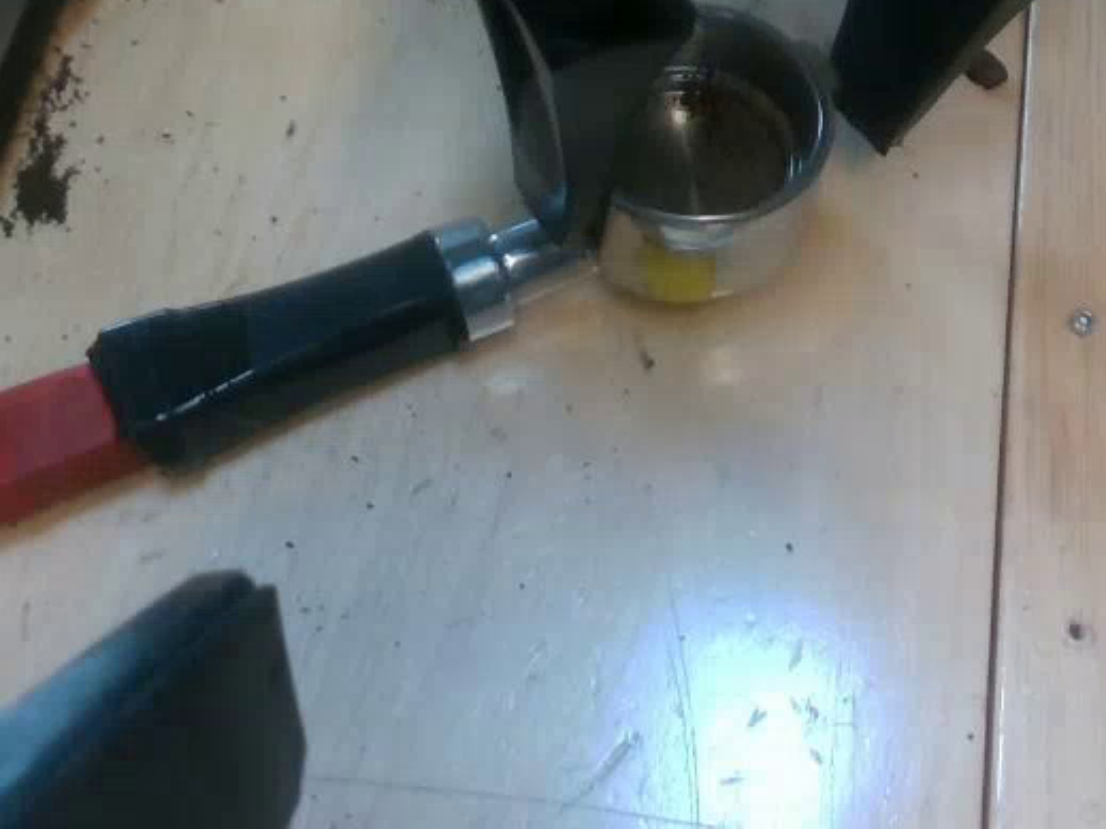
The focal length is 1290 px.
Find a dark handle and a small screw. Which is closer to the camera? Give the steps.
Dark handle: at (197, 380), depth ~ 25.8 cm
Small screw: at (1081, 322), depth ~ 29.9 cm
Comparison: 25.8 < 29.9
Closer: dark handle
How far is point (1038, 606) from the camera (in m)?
0.272
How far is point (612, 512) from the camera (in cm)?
27.9
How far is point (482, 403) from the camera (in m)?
0.288
